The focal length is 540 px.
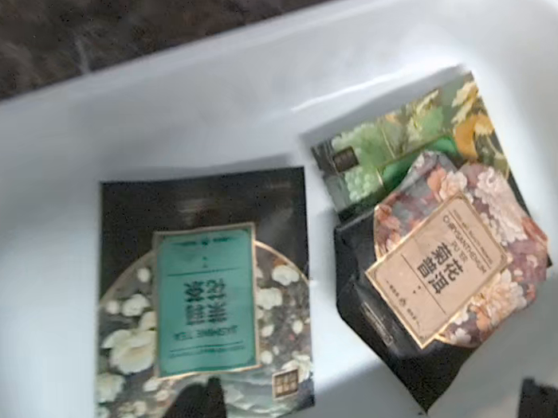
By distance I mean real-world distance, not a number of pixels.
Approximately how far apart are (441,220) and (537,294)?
0.185 ft

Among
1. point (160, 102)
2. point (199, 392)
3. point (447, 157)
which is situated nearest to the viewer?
point (199, 392)

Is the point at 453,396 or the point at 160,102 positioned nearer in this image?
the point at 160,102

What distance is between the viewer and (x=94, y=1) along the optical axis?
0.767 ft

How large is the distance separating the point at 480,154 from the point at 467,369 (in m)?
0.086

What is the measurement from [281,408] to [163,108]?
11.6 cm

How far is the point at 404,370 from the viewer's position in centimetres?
22.5

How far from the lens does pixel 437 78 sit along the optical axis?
0.734 feet

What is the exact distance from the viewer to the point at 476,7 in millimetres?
180

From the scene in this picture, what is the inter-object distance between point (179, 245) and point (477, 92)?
0.138 metres

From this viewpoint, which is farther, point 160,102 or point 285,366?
point 285,366

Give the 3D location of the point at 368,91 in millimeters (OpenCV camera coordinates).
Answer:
(39, -47, 223)

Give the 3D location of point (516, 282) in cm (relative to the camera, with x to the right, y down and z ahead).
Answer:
(10.1, 2.9, 22.0)

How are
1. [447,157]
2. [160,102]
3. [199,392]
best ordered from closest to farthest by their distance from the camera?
[199,392]
[160,102]
[447,157]

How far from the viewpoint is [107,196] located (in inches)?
8.76

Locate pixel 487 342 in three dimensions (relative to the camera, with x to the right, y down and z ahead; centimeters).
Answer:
(9.0, 5.3, 22.8)

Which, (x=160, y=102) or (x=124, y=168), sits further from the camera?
(x=124, y=168)

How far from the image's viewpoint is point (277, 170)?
223 millimetres

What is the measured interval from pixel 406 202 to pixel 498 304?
0.056 metres

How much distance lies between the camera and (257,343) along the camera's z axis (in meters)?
0.222

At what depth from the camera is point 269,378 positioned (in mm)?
224

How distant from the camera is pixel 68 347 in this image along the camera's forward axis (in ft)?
0.736

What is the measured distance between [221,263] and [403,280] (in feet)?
0.237
